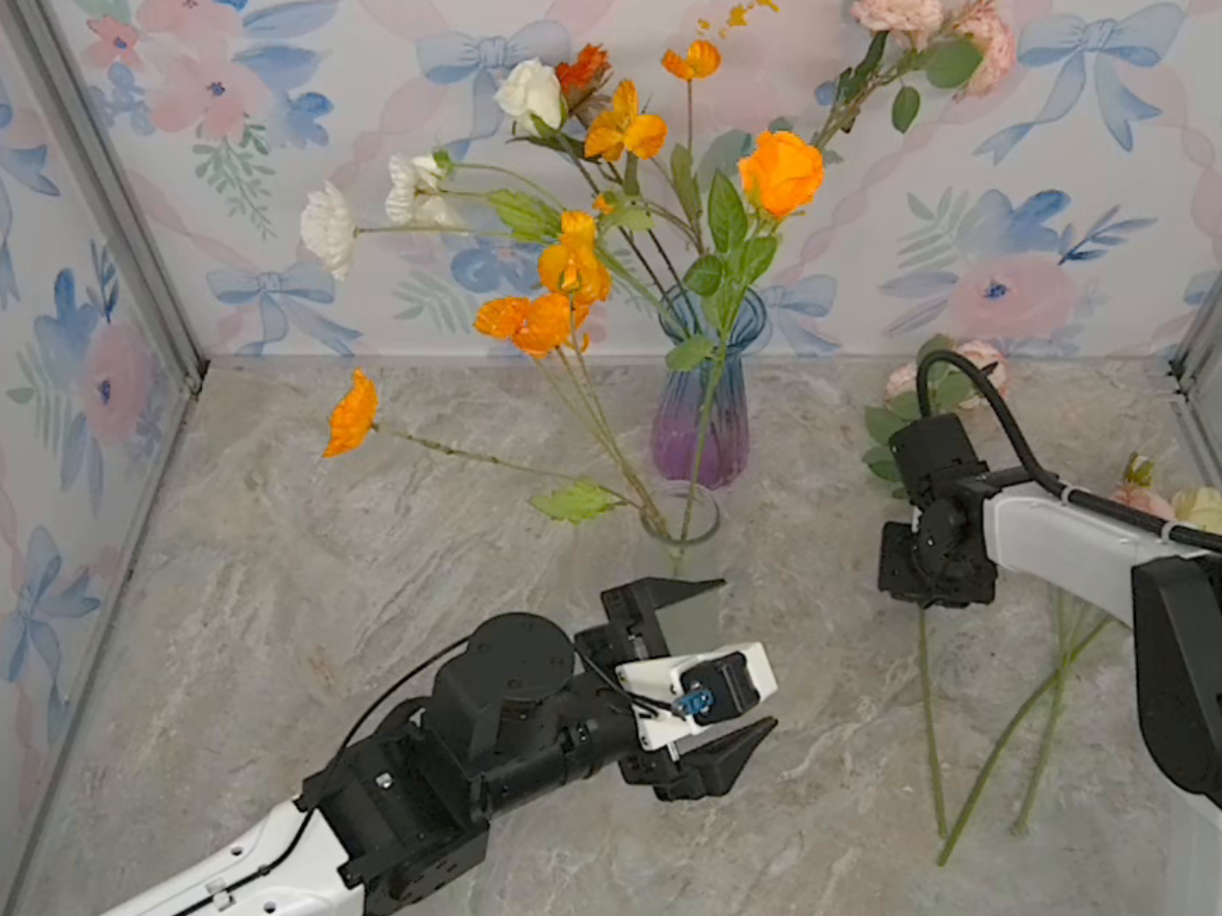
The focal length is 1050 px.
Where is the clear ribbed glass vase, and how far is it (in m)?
(682, 514), 0.877 m
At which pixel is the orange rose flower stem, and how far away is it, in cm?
(783, 171), 78.0 cm
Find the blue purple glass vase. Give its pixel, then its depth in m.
(702, 422), 1.066 m
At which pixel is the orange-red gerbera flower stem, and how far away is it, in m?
(578, 79), 0.877 m
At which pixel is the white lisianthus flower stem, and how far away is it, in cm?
(425, 190), 81.4 cm
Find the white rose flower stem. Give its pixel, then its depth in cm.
(528, 91), 83.8 cm
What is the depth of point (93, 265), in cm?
107.7
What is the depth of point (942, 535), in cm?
79.4
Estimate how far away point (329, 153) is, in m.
1.052
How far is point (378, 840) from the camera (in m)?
0.533
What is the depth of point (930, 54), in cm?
90.4
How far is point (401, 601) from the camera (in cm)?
103.4
